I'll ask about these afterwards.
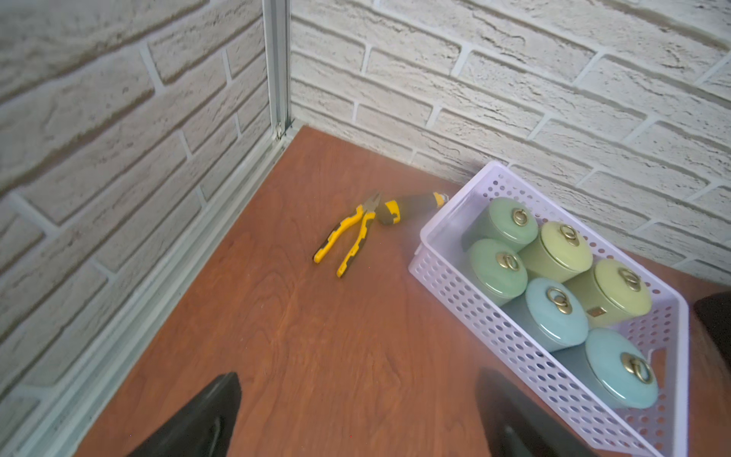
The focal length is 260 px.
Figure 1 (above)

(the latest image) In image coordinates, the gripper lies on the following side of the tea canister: left.
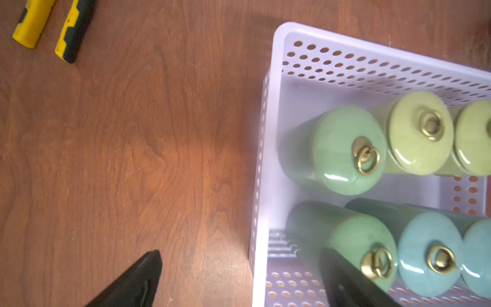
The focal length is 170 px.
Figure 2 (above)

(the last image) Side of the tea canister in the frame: right.
